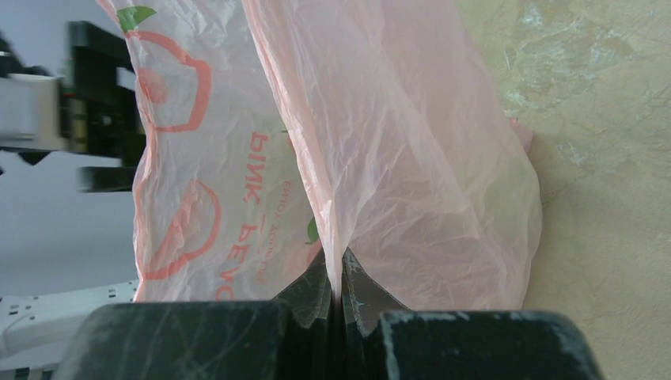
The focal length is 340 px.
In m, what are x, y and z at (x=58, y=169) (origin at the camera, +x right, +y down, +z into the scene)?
(-0.532, -0.047, 0.636)

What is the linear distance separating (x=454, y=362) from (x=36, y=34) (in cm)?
78.0

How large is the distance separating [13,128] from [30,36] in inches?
18.58

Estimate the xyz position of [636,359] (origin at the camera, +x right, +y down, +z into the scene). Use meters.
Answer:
(0.193, 0.108, 0.223)

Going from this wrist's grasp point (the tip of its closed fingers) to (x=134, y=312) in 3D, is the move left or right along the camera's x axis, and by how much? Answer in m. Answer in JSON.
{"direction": "left", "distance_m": 0.018}

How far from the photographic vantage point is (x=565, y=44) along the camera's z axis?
27.9cm

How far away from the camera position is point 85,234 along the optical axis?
0.704 metres

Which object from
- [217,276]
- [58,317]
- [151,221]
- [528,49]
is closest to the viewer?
[151,221]

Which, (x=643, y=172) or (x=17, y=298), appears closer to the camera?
(x=643, y=172)

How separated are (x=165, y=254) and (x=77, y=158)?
22.73 inches

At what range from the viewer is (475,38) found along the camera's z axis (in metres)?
0.345

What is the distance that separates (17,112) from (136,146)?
0.108 m

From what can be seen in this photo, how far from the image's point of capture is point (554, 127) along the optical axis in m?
0.278

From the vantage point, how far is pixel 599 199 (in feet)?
0.815

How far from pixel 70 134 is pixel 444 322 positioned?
1.110 ft

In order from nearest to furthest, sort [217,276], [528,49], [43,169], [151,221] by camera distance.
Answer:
[151,221] → [217,276] → [528,49] → [43,169]

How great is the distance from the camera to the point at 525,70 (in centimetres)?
30.1

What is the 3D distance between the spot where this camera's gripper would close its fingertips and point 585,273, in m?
0.210

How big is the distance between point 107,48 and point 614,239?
0.424 m

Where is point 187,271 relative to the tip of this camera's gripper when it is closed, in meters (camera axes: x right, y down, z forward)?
(-0.106, 0.027, 0.091)

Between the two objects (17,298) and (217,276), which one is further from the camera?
(17,298)

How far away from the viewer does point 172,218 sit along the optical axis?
23.5 cm

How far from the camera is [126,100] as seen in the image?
324mm

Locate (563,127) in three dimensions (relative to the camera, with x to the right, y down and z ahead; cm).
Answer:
(17.8, -5.4, 27.3)

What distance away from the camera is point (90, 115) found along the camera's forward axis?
11.32 inches

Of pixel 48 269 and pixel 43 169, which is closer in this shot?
pixel 43 169

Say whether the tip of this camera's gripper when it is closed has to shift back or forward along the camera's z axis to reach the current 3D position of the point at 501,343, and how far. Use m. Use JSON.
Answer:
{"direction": "back", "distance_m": 0.117}
